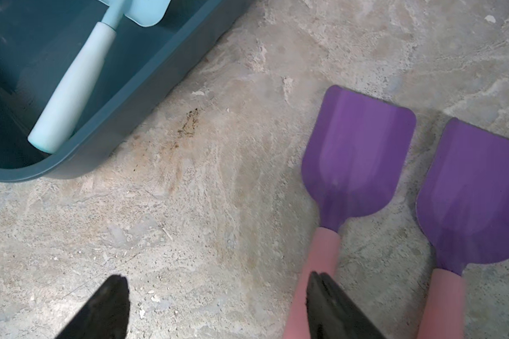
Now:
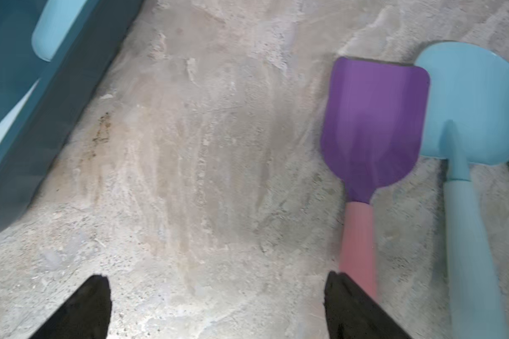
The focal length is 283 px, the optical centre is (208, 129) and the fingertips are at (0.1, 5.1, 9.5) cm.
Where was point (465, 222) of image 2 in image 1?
out of view
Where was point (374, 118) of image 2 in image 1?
[479, 188]
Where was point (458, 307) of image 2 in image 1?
out of view
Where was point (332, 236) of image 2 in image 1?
[410, 298]
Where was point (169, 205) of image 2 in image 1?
[243, 216]
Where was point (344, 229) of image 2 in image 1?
[427, 295]
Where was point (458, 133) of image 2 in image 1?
out of view
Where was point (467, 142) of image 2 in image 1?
out of view
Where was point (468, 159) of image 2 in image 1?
out of view
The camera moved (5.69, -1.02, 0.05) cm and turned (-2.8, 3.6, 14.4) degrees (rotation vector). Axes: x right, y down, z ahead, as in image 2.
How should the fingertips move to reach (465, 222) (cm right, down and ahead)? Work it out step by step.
In image 1: out of view, so can't triangulate
Depth ≈ 18.4 cm
Right of the camera ≈ 16.7 cm
Down from the camera ≈ 5.7 cm
From the fingertips = (right, down, depth) - fingertips = (16.7, 5.7, 18.4) - (0.1, 5.1, 9.5) = (16.6, 0.6, 8.9) cm
Would closing now pinch that exact spot? no
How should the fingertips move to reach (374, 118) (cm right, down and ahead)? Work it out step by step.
In image 1: (479, 188)
Lens distortion: small
Without the rotation = (479, 188) rotated by (2.8, -3.6, -14.4) degrees = (450, 108)
Shift in x = 450 - 374 = 76 px
Pixels from centre = 450 - 208 = 242 px
Depth = (focal length · move right - pixels from centre · move ahead) / shift = (283 · 5.69 - 242 · 0.05) / 76 = (1610.27 - 12.1) / 76 = 1598.17 / 76 = 21.0 cm
Right of the camera = (x - centre x) · depth / focal length = (374 - 208) · 21.0 / 283 = 12.3 cm
Down from the camera = (y - centre y) · depth / focal length = (118 - 129) · 21.0 / 283 = -0.8 cm
From the fingertips = (right, down, depth) - fingertips = (12.3, -0.8, 21.0) - (0.1, 5.1, 9.5) = (12.2, -5.9, 11.5) cm
Would closing now pinch that exact spot? no
